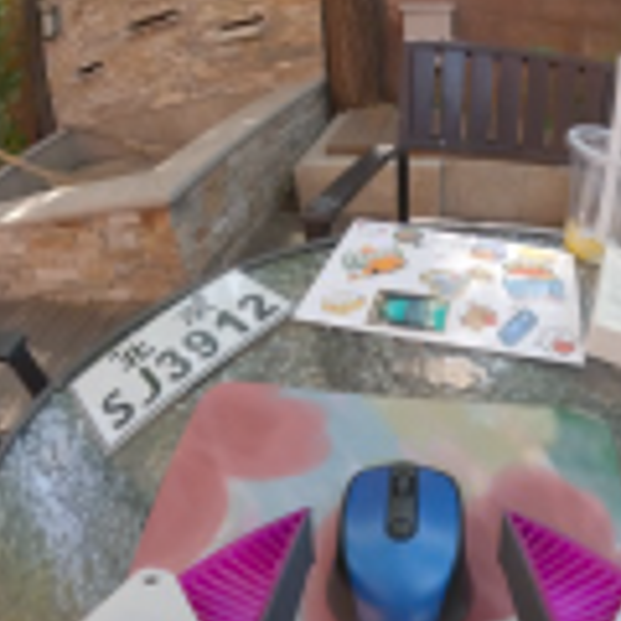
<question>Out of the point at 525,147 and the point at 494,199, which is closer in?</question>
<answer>the point at 525,147</answer>
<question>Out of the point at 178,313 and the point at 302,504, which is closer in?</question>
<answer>the point at 302,504</answer>
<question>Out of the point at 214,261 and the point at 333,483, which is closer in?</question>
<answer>the point at 333,483</answer>
